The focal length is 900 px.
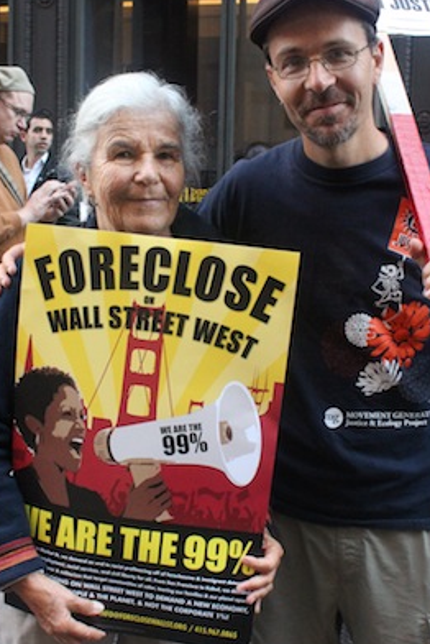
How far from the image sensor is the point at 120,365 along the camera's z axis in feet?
5.43

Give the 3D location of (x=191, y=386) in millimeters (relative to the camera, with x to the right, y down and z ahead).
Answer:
(-44, 119, 1650)

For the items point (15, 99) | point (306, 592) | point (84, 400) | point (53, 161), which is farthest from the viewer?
point (53, 161)

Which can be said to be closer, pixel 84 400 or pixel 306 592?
pixel 84 400

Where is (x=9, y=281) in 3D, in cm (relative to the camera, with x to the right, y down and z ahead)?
(-41, -8, 177)

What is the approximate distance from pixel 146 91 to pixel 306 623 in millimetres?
1231

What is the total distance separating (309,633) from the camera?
205cm

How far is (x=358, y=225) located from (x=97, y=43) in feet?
24.4

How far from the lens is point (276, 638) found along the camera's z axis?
2033 mm

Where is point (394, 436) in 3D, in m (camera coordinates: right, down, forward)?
(0.38, 0.24, 1.92)

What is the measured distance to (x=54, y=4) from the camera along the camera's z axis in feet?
27.8

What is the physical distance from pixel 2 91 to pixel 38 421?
2638 millimetres

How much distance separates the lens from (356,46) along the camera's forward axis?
5.92 feet

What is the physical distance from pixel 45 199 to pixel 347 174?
6.47 ft

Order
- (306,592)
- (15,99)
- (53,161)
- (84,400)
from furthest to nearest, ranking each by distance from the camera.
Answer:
(53,161) → (15,99) → (306,592) → (84,400)

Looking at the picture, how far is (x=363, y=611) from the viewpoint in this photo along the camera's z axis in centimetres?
197

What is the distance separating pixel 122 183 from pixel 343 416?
26.7 inches

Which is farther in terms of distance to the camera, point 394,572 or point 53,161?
point 53,161

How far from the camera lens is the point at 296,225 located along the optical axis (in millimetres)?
1948

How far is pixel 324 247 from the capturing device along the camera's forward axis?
6.28 ft

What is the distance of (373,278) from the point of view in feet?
6.24

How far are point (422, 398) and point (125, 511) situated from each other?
680mm
